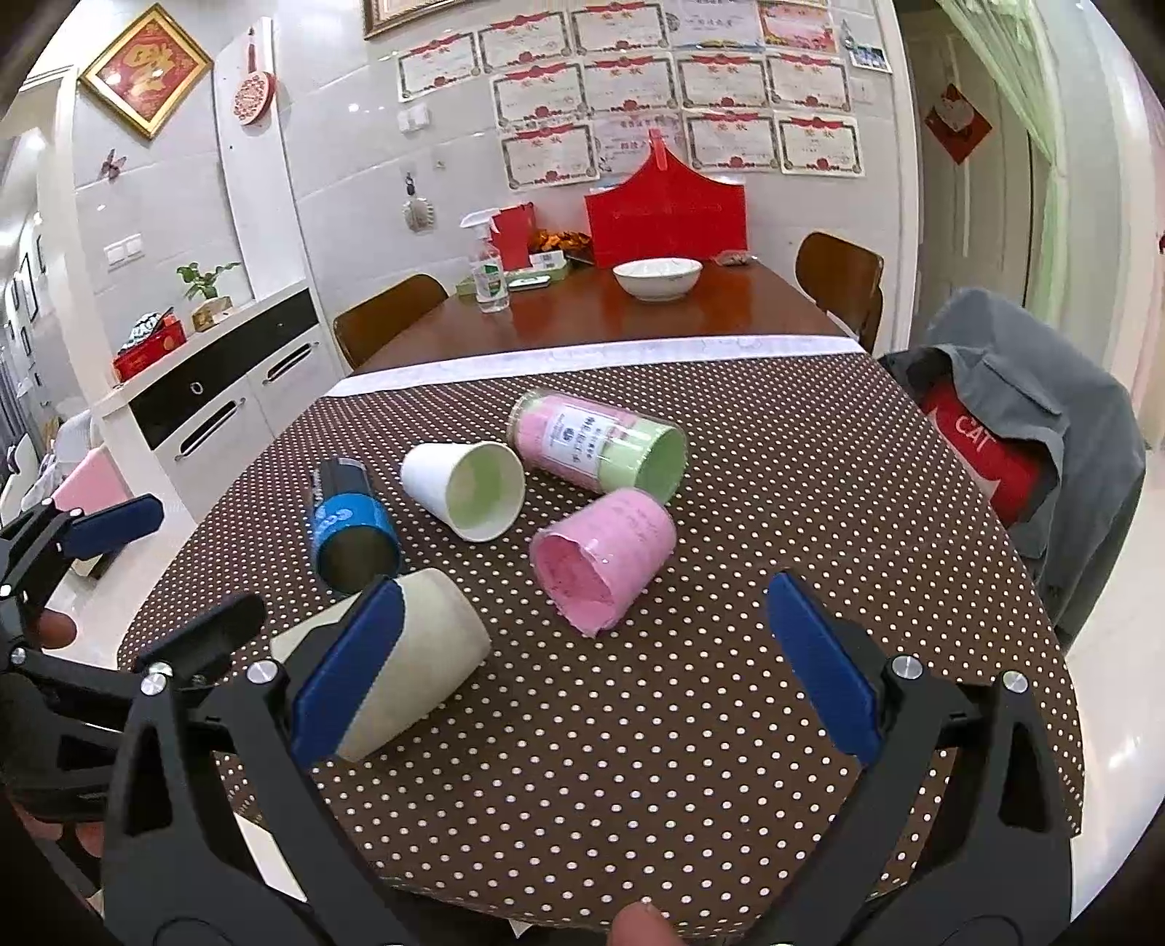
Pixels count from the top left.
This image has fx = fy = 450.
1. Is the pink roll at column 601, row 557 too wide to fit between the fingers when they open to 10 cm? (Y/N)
N
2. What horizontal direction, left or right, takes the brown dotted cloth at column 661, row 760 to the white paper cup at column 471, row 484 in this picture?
left
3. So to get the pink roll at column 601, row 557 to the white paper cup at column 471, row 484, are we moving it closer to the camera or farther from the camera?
farther
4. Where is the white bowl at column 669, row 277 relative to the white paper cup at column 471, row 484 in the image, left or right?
right
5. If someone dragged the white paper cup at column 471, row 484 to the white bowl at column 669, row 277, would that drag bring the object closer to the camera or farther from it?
farther
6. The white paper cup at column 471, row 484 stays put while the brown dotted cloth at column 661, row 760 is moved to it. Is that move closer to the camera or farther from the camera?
farther
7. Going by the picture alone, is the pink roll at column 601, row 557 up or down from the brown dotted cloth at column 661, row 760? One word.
up
